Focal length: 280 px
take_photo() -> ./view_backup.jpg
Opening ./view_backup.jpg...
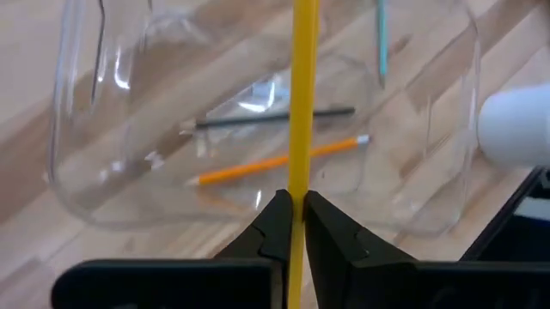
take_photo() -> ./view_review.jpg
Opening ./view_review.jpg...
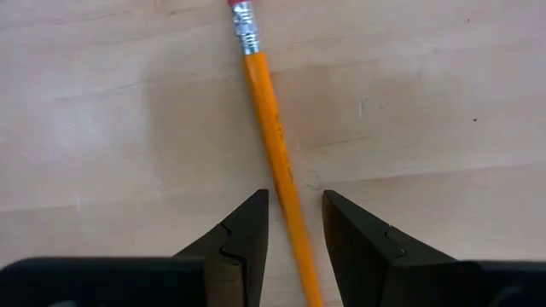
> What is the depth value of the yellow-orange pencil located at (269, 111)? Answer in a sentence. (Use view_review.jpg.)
The estimated depth of the yellow-orange pencil located at (269, 111) from the camera is 9.5 cm.
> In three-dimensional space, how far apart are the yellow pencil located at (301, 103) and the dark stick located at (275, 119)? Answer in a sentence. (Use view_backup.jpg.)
The actual distance between the yellow pencil located at (301, 103) and the dark stick located at (275, 119) is close to 17.7 cm.
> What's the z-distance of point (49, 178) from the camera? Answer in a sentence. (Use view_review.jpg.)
Point (49, 178) lies at roughly 11.2 cm from the camera.
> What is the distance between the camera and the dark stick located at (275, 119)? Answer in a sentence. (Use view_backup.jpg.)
The z-distance from the camera to the dark stick located at (275, 119) is 26.8 cm.
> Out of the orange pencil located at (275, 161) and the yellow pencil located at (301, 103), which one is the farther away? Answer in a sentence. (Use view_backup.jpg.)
Of the orange pencil located at (275, 161) and the yellow pencil located at (301, 103), the one with the larger depth is the orange pencil.
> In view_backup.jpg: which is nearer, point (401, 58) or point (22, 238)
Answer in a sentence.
In the depth comparison of point (401, 58) and point (22, 238), the closer one is point (22, 238).
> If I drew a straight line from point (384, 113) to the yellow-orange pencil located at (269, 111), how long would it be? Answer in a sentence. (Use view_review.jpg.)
The 3D distance between point (384, 113) and the yellow-orange pencil located at (269, 111) comes to 4.1 cm.
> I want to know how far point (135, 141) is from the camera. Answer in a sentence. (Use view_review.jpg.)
The distance from the camera to point (135, 141) is 10.5 cm.
